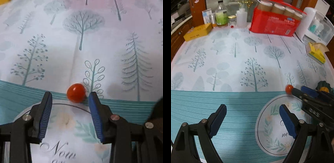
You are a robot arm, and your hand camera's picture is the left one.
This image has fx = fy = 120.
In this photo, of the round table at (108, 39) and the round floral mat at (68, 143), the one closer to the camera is the round floral mat.
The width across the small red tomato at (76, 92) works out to 0.029 m.
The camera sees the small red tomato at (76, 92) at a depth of 0.167 m.
